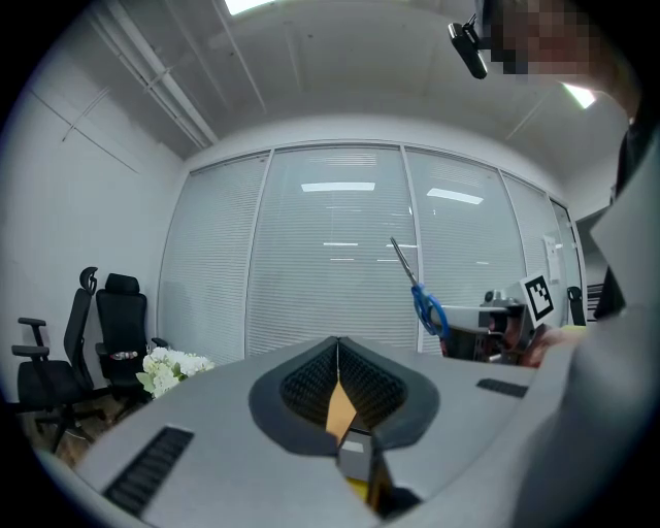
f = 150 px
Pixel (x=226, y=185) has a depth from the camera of 1.15 meters.
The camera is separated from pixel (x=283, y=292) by 0.93 meters.
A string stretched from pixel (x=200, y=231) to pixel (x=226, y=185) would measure 0.47 meters.
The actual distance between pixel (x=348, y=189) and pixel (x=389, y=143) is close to 0.61 meters.
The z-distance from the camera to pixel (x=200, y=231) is 1.08 meters.
